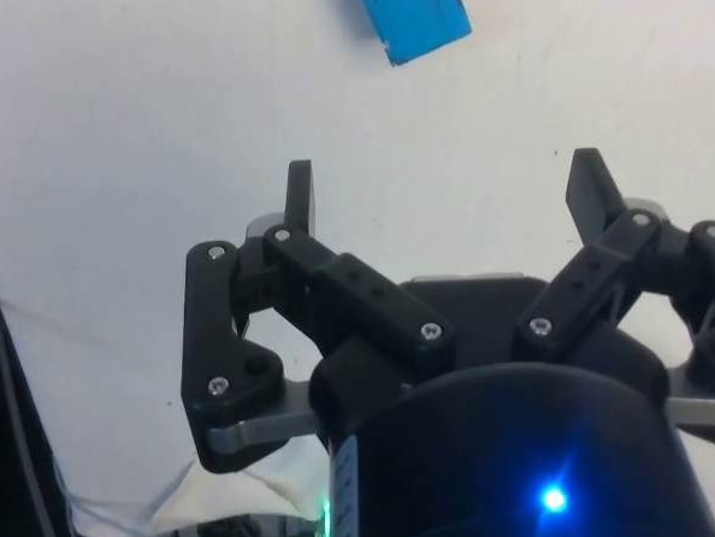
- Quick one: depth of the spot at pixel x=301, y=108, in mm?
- Approximately 496 millimeters.
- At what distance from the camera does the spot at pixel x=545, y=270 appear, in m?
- Looks like 0.592 meters.
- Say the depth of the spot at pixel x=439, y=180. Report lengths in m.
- Its depth is about 0.535 meters.
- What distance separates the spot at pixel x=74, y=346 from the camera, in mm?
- Depth: 630 millimeters.
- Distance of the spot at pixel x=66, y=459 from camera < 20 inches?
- no
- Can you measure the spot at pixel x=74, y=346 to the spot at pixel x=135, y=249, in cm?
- Roughly 12.5 centimeters in a straight line.
